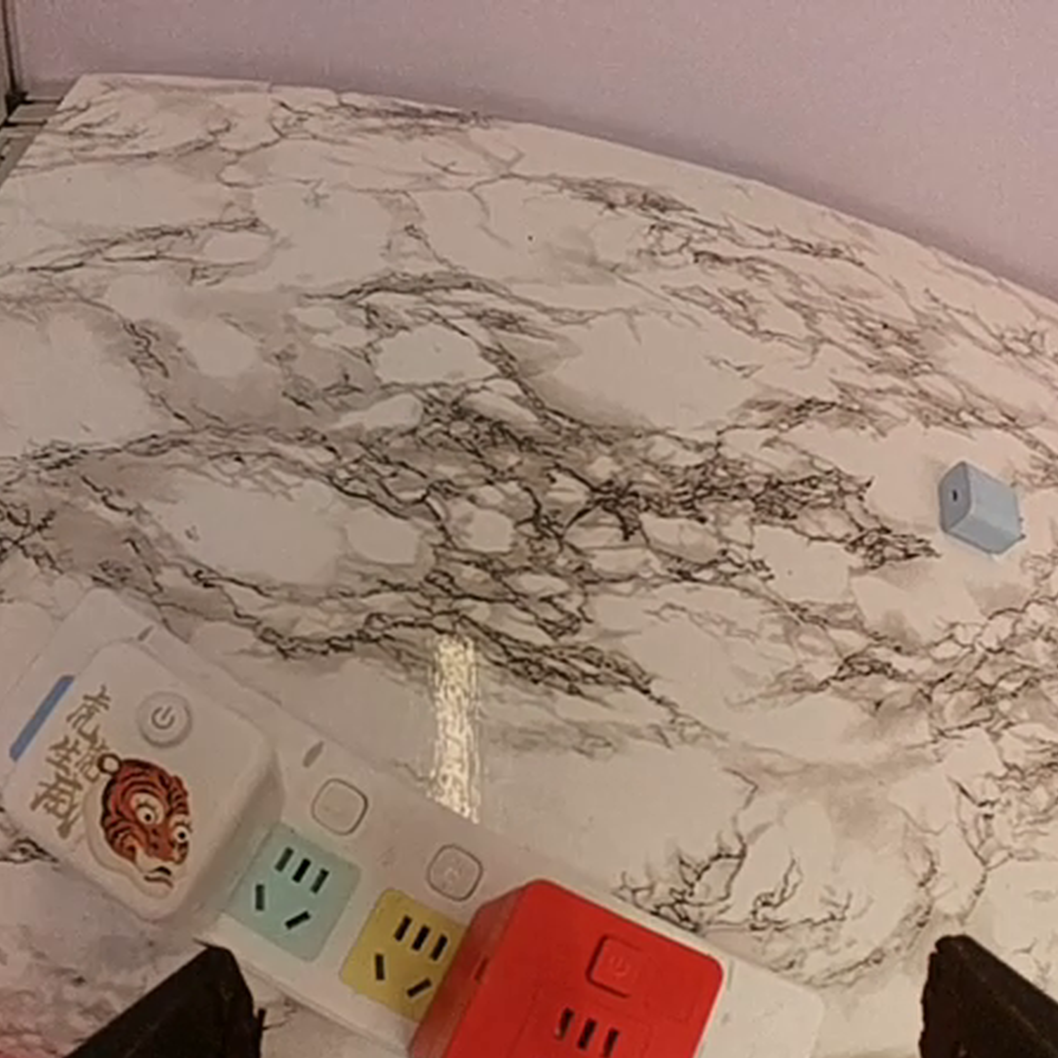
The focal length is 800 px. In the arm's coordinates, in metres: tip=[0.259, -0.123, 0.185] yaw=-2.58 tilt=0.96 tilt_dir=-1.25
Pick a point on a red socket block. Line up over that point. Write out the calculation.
Red socket block: pixel (569, 1016)
Spot straight below the gripper: (449, 986)
Error right in the picture ≈ 0.026 m
Error up in the picture ≈ -0.007 m
Picture right, in the arm's axes = (cos(yaw), sin(yaw)) = (cos(-2.58), sin(-2.58)) = (-0.846, -0.533)
Picture up, in the arm's axes = (-sin(yaw), cos(yaw)) = (0.533, -0.846)
Move = error right * picture right + error up * picture up = 0.026 * (-0.846, -0.533) + (-0.007) * (0.533, -0.846) = (-0.026, -0.008) m
New position = tip + move = (0.259, -0.123) + (-0.026, -0.008) = (0.233, -0.131) m
Length of the move = sqrt((-0.026)^2 + (-0.008)^2) = 0.027 m
Lined up already (within 0.02 m)? 0.027 >= 0.02, so no
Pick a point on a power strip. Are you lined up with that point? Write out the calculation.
Power strip: pixel (342, 886)
Spot straight below the gripper: (449, 986)
Error right in the picture ≈ -0.028 m
Error up in the picture ≈ 0.029 m
Picture right, in the arm's axes = (cos(yaw), sin(yaw)) = (cos(-2.58), sin(-2.58)) = (-0.846, -0.533)
Picture up, in the arm's axes = (-sin(yaw), cos(yaw)) = (0.533, -0.846)
Move = error right * picture right + error up * picture up = -0.028 * (-0.846, -0.533) + 0.029 * (0.533, -0.846) = (0.039, -0.010) m
New position = tip + move = (0.259, -0.123) + (0.039, -0.010) = (0.298, -0.133) m
Length of the move = sqrt(0.039^2 + (-0.010)^2) = 0.040 m
Lined up (within 0.02 m)? 0.040 >= 0.02, so no
